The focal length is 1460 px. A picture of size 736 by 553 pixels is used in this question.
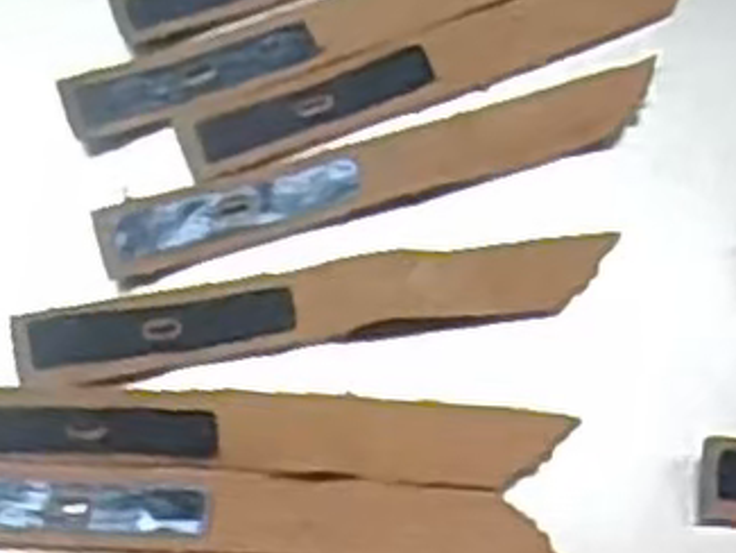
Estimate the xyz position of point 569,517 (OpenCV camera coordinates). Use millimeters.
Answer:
(40, 48, 291)

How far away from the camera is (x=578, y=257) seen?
1.014ft

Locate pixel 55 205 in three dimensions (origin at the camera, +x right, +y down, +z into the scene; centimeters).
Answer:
(-6.7, -1.5, 31.3)

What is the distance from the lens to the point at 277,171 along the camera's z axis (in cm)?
31.5

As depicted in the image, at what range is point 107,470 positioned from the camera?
29.4 cm

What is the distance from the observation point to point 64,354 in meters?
0.30

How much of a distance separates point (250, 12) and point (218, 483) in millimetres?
108

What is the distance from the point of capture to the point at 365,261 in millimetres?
307

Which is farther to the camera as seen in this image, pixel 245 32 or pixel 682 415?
pixel 245 32

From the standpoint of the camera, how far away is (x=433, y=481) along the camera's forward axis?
29.3cm

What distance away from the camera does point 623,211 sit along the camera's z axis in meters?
0.31

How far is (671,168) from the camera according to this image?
1.036 feet

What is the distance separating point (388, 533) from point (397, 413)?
0.02 m

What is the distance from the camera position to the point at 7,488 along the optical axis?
0.29m

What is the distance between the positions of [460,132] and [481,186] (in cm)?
1.3

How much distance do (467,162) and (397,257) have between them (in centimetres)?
2.7

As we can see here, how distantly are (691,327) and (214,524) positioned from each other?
0.348 feet

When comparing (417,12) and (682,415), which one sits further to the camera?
(417,12)

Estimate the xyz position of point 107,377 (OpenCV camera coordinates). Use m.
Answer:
(-0.053, 0.020, 0.297)
